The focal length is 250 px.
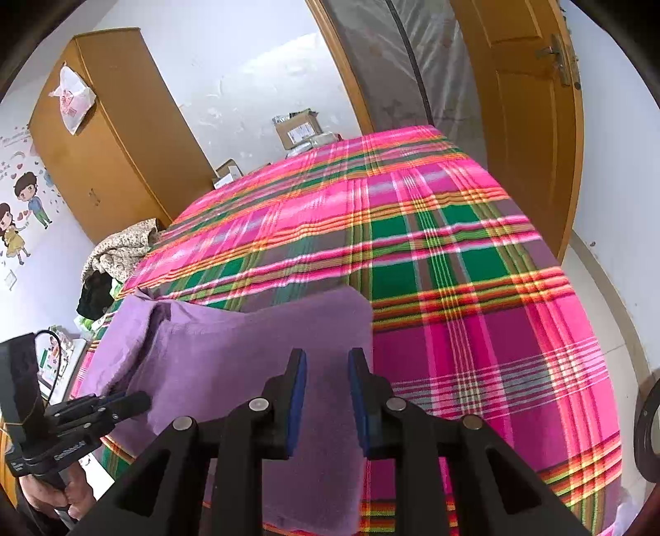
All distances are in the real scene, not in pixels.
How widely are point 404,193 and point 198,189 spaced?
139.4 centimetres

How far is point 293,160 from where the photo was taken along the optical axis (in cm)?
60.2

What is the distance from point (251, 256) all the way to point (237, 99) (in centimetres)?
135.8

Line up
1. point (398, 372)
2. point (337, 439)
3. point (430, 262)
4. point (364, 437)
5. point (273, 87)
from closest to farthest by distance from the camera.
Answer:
1. point (364, 437)
2. point (337, 439)
3. point (398, 372)
4. point (430, 262)
5. point (273, 87)

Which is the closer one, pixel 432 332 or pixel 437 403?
pixel 437 403

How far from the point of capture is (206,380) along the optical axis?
0.169m

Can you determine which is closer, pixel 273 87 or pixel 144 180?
pixel 144 180

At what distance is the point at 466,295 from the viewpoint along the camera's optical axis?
0.173 meters

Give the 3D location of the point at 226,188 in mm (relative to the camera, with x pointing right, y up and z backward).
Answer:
(-297, 298, -660)

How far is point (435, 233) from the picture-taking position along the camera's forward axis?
0.229m

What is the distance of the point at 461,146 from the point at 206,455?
6.404ft

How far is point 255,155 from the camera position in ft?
4.438

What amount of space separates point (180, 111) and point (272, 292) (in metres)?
1.657

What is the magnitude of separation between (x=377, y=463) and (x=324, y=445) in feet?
0.125

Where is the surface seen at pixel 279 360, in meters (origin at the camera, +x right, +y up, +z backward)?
(-0.030, -0.045, -0.154)

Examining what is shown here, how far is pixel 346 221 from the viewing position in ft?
0.971

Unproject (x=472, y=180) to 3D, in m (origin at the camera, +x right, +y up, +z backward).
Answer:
(0.188, 0.141, -0.268)

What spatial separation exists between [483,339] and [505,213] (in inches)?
6.21

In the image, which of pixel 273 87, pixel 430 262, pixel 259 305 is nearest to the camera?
pixel 430 262

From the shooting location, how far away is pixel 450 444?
0.062 meters

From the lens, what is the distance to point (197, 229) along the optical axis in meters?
0.504

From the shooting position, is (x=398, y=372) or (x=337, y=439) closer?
(x=337, y=439)

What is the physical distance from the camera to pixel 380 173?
36.4cm
